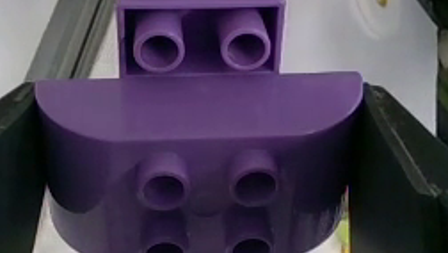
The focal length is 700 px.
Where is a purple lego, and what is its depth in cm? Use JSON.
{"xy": [184, 163], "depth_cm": 12.1}
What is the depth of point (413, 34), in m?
1.03
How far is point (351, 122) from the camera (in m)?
0.13
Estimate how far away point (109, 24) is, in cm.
53.0
